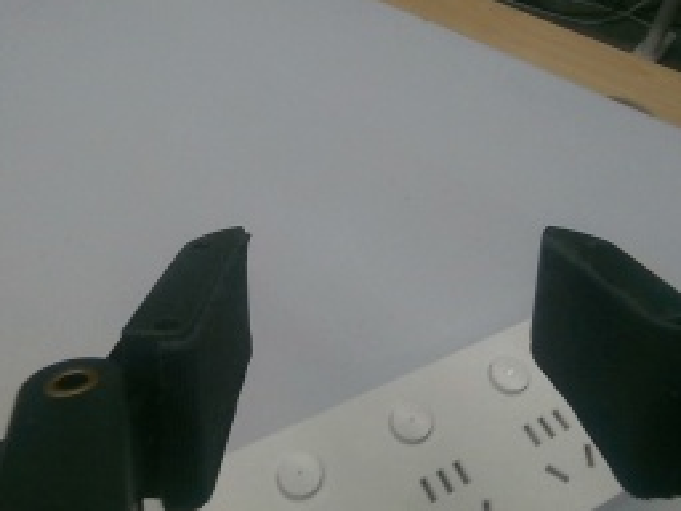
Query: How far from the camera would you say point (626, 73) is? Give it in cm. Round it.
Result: 40 centimetres
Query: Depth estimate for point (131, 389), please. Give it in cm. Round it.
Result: 7 centimetres
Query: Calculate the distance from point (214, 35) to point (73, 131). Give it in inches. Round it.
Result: 5 inches
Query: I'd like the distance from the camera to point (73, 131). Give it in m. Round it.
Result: 0.33 metres
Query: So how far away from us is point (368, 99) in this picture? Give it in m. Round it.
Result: 0.36 metres
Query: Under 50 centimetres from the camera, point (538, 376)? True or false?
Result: True
